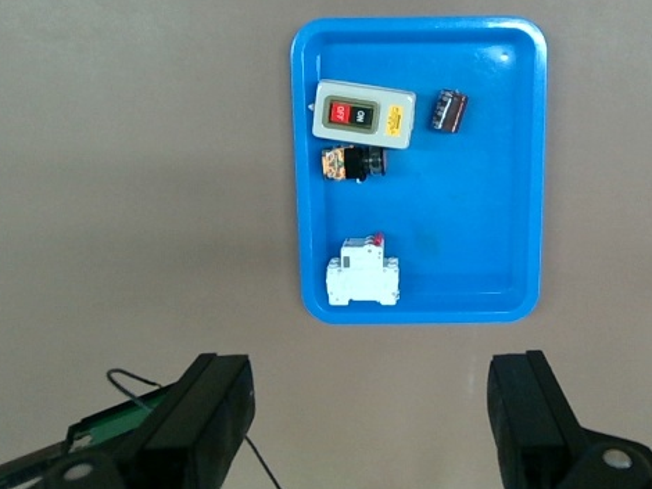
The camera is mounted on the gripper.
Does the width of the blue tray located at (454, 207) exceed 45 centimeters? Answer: No
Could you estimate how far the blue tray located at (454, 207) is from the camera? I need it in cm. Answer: 60.9
